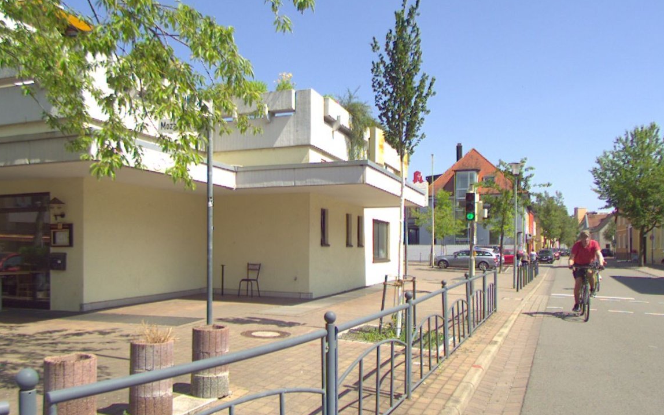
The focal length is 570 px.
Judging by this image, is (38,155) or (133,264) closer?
(38,155)

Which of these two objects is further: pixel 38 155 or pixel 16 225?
pixel 16 225

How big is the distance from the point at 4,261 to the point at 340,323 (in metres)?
9.53

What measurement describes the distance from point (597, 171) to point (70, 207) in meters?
52.5

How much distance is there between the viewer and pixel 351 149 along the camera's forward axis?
18.0 meters

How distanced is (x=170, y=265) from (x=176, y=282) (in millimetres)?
491

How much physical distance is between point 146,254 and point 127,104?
27.5ft

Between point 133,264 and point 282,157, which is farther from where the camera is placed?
point 282,157

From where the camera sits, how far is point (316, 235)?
15.2m

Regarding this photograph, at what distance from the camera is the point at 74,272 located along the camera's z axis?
11.3 meters

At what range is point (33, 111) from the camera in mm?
11747

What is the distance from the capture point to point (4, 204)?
1439cm

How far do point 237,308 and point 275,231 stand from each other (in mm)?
3563

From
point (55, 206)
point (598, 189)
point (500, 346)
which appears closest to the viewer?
point (500, 346)

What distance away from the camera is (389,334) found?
8497mm

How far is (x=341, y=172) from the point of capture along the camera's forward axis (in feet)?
40.8

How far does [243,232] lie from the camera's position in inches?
607

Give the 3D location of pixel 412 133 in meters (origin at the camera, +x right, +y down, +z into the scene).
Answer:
(1.25, -1.10, 9.24)

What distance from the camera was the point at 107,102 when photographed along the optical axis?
5.29 m

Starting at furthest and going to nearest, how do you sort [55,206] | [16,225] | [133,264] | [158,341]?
1. [16,225]
2. [133,264]
3. [55,206]
4. [158,341]

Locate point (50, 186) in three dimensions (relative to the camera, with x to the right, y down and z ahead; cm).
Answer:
(-587, -44, 1157)

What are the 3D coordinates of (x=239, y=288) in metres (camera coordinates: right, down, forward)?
(-2.52, 2.11, 15.29)

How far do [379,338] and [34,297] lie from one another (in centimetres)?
1032
